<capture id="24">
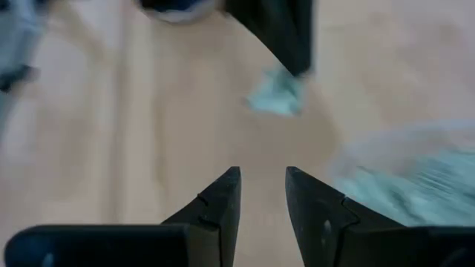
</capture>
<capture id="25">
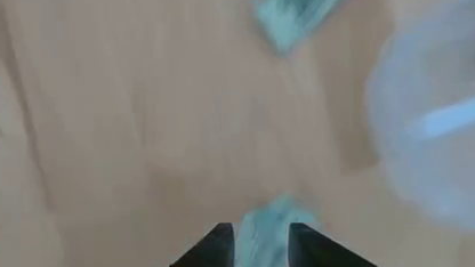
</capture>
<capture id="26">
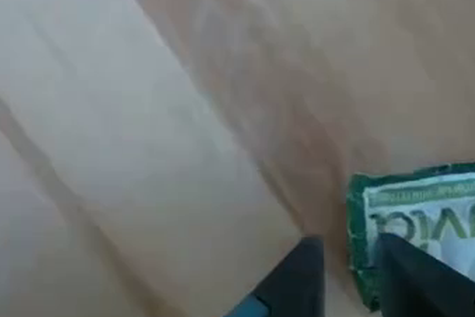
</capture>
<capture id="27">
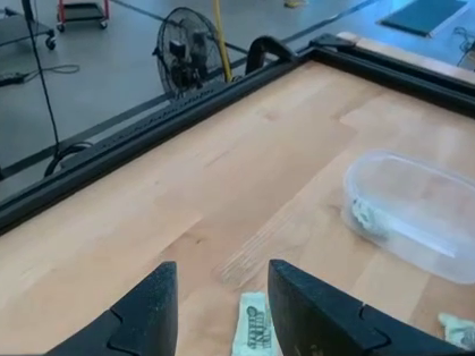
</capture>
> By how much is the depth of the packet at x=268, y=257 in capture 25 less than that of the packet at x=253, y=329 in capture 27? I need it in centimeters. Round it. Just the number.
10
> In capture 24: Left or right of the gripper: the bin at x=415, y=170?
right
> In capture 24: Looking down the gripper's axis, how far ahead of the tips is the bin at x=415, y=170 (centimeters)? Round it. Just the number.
9
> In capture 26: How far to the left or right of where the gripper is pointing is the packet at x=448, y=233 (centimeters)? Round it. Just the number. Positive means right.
+2
